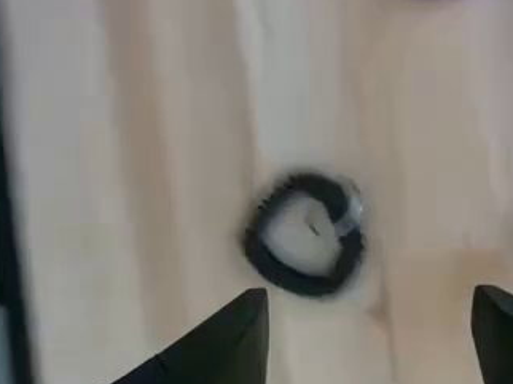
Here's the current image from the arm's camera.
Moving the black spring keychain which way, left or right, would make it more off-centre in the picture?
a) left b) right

b

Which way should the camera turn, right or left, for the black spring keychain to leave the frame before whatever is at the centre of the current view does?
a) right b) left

b

